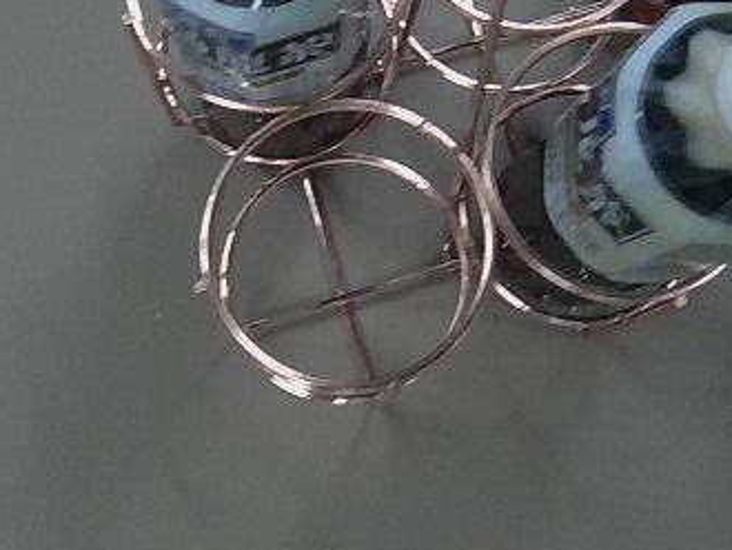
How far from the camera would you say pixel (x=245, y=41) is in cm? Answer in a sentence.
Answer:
In this image, the depth of pixel (x=245, y=41) is roughly 29.4 centimetres.
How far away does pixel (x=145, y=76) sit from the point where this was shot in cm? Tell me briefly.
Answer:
The distance between the lens and pixel (x=145, y=76) is 42.3 centimetres.
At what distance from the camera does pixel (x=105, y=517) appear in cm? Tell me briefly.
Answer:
The distance from the camera to pixel (x=105, y=517) is 38.1 centimetres.
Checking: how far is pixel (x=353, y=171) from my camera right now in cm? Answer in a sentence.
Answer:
The distance from the camera to pixel (x=353, y=171) comes out to 41.1 centimetres.
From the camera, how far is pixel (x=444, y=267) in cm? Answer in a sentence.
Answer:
The distance from the camera to pixel (x=444, y=267) comes out to 40.0 centimetres.
